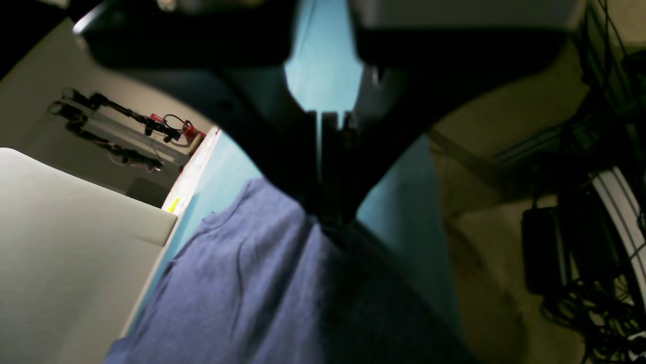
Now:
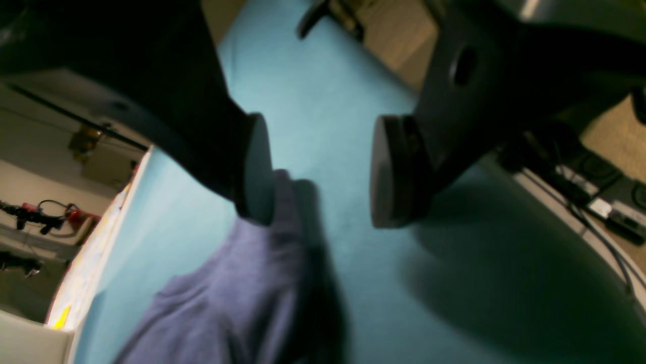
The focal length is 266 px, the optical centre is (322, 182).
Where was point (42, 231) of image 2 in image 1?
[165, 140]
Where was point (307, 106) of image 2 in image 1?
[334, 81]
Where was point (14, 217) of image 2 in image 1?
[143, 125]
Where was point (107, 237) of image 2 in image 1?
[206, 155]
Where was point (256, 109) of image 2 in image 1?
[307, 72]
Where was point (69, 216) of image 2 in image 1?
[185, 130]
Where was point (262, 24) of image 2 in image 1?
out of view
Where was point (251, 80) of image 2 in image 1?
[313, 40]
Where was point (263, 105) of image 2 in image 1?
[312, 70]
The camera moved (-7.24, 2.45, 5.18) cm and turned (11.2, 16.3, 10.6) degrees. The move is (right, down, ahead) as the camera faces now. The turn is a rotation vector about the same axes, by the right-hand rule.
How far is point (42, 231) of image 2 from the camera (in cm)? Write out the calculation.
Same point in image 1: (165, 140)
Lens distortion: small
Without the rotation = (165, 140) rotated by (-11.2, -16.3, -10.6) degrees = (37, 234)
Disparity in x = 37 - 42 = -5 px, too small to triangulate
Depth ~ 135.9 cm
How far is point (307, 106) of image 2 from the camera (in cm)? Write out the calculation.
Same point in image 1: (334, 81)
Lens distortion: small
Without the rotation = (334, 81) rotated by (-11.2, -16.3, -10.6) degrees = (245, 141)
Disparity in x = 245 - 307 = -62 px
Pixels from centre = 245 - 322 = -77 px
Depth = (focal length * move right - pixels from centre * move ahead) / disparity = (266 * (-7.24) - (-77) * 5.18) / (-62) = (-1925.84 - (-398.86)) / (-62) = -1526.98 / (-62) = 24.6 cm
